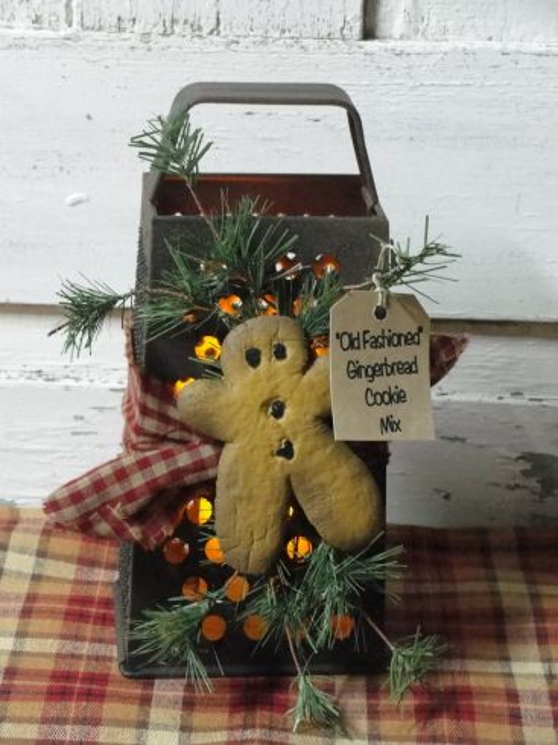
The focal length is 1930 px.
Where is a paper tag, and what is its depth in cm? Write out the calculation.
Location: (380, 368)
Endpoints: (373, 291), (386, 438)
Size in pixels = √((386 − 373)² + (438 − 291)²) = 148 px
True size ≈ 5.6 cm
Depth = focal length × true size / size in pixels = 1930 × 5.6 / 148 = 73.0 cm
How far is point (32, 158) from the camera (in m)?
0.90
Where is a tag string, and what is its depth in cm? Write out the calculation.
Location: (379, 278)
Endpoints: (374, 315), (386, 244)
Size in pixels = √((386 − 374)² + (315 − 244)²) = 72 px
True size ≈ 2.8 cm
Depth = focal length × true size / size in pixels = 1930 × 2.8 / 72 = 75.1 cm
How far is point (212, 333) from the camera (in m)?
0.76
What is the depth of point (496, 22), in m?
0.88
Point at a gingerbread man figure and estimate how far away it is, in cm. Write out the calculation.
Location: (279, 447)
Endpoints: (242, 326), (330, 545)
Size in pixels = √((330 − 242)² + (545 − 326)²) = 236 px
True size ≈ 9.0 cm
Depth = focal length × true size / size in pixels = 1930 × 9.0 / 236 = 73.6 cm
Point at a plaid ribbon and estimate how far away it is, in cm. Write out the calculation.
Location: (163, 461)
Endpoints: (47, 513), (461, 336)
Size in pixels = √((461 − 47)² + (513 − 336)²) = 450 px
True size ≈ 17.8 cm
Depth = focal length × true size / size in pixels = 1930 × 17.8 / 450 = 76.3 cm
